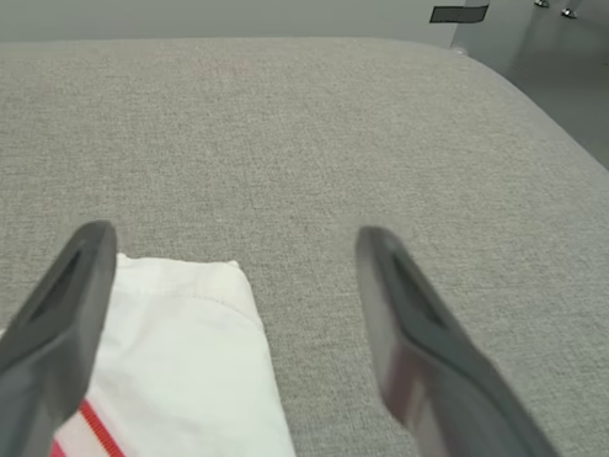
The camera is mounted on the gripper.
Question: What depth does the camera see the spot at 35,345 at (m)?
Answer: The spot at 35,345 sits about 0.076 m away.

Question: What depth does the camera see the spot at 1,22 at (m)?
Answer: The spot at 1,22 sits about 0.567 m away.

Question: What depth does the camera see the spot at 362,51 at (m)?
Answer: The spot at 362,51 sits about 0.452 m away.

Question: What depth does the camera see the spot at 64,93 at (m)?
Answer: The spot at 64,93 sits about 0.329 m away.

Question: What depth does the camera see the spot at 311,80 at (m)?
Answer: The spot at 311,80 sits about 0.391 m away.

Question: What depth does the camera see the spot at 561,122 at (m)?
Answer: The spot at 561,122 sits about 1.201 m away.

